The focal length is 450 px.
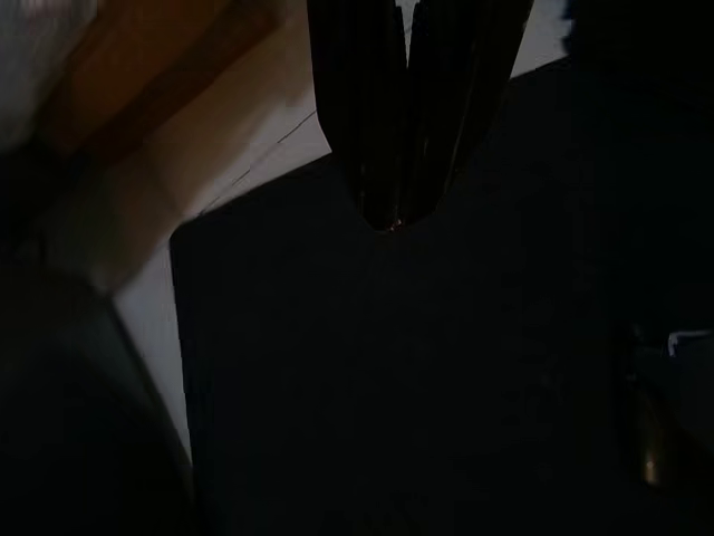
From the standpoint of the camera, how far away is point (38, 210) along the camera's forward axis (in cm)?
80.7

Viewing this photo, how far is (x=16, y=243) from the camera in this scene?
2.640 ft

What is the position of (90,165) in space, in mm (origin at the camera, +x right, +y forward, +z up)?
(-485, 821, 177)

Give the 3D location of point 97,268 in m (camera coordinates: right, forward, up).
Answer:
(-0.509, 0.884, -0.011)

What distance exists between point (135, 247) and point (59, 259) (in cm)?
16.3

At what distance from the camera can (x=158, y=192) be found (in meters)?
0.815

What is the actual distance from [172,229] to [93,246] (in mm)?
169

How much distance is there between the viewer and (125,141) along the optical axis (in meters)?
0.796

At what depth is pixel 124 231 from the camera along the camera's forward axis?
0.828m

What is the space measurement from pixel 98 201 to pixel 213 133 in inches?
9.85

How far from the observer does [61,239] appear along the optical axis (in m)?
0.833

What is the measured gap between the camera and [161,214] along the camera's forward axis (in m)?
0.814

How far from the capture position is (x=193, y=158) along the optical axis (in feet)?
2.650

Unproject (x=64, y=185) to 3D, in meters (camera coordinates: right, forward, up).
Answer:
(-0.530, 0.815, 0.139)

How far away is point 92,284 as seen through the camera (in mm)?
899
